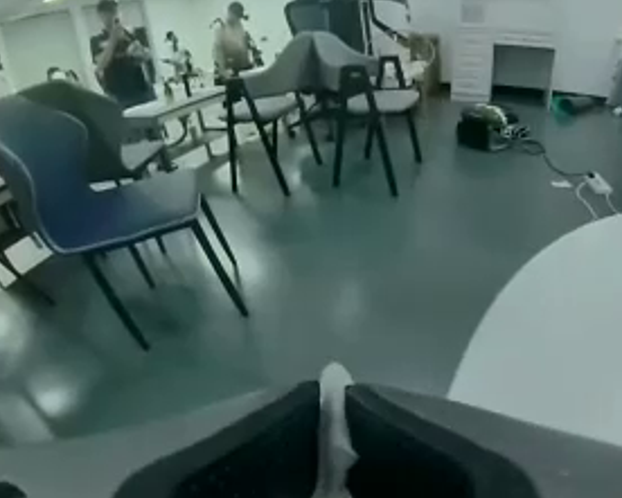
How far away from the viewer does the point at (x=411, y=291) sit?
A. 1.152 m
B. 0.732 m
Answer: A. 1.152 m
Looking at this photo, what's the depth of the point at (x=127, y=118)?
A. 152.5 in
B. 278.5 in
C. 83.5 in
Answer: C. 83.5 in
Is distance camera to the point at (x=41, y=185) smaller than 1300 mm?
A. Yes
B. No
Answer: A. Yes
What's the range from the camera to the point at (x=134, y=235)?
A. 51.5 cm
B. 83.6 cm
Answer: B. 83.6 cm
